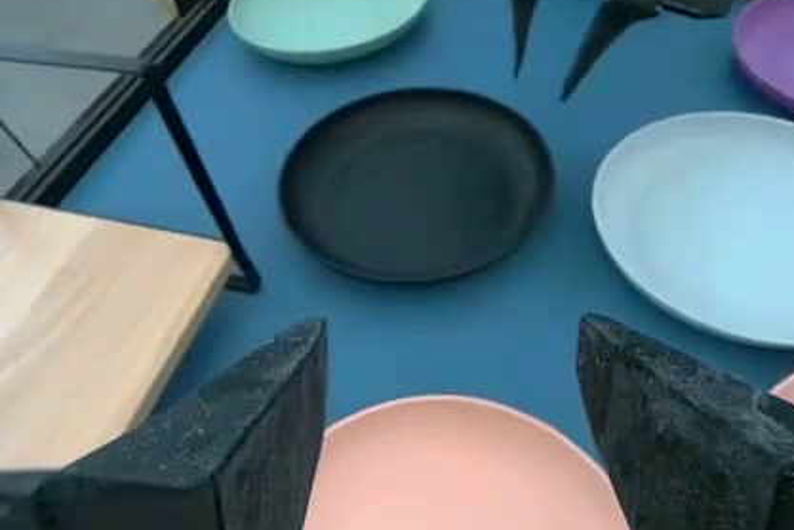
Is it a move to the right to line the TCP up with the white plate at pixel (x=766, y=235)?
Yes.
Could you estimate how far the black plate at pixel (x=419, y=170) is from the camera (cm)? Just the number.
46.9
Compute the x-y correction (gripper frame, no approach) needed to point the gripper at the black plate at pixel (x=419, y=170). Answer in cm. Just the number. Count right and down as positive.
(0.3, 5.2)
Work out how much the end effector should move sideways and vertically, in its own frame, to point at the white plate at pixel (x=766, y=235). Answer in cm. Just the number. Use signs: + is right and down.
(22.8, 7.6)
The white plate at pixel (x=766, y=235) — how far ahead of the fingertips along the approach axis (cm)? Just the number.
28.3
